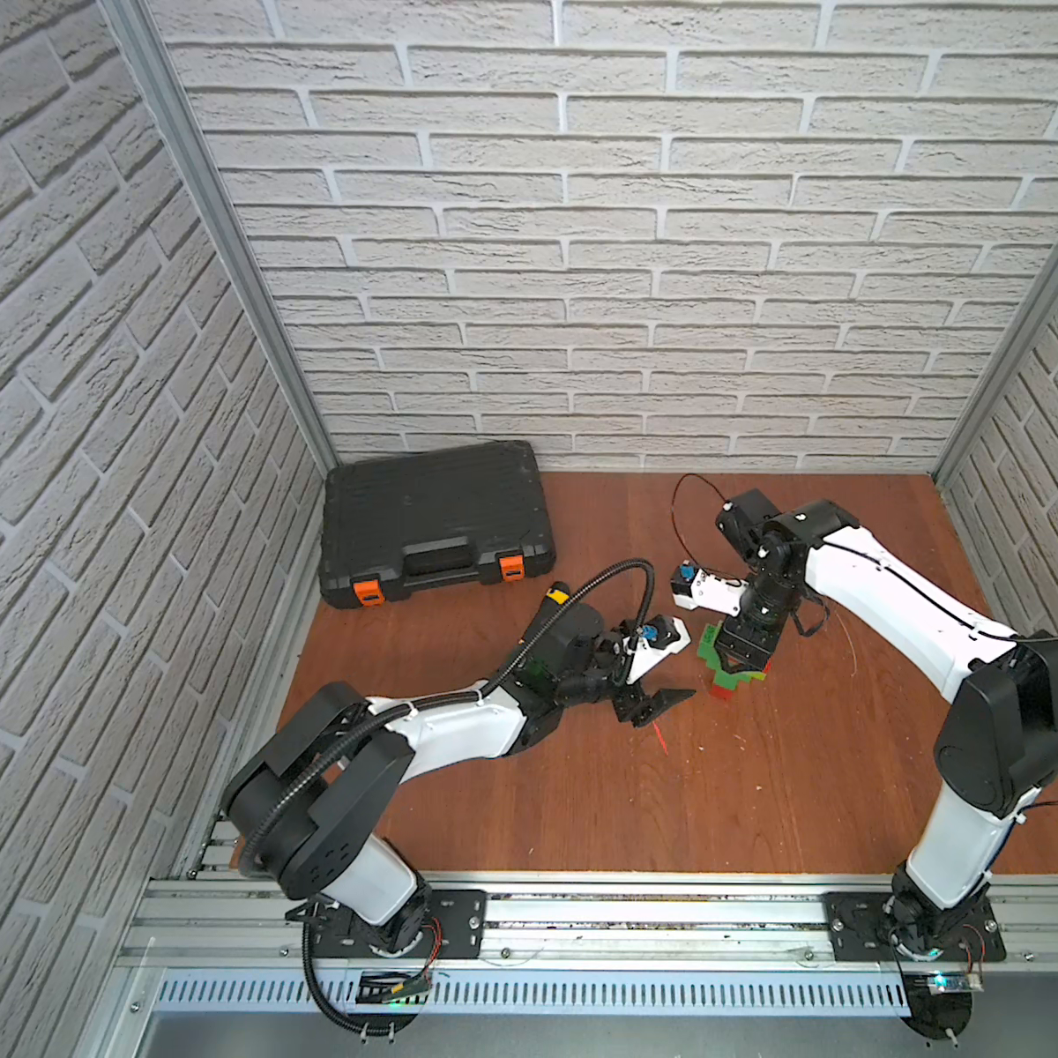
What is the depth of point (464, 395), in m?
1.141
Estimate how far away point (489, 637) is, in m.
1.003
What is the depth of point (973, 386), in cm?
112.4
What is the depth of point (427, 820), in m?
0.837
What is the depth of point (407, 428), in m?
1.200
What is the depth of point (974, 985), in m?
0.713
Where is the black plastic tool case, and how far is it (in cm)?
(401, 527), 104.6 cm
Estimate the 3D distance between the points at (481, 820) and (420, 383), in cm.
72.0
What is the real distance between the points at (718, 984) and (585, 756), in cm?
30.2
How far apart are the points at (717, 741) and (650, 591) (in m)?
0.332
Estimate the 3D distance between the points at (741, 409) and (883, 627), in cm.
67.9
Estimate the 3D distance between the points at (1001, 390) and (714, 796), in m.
0.824
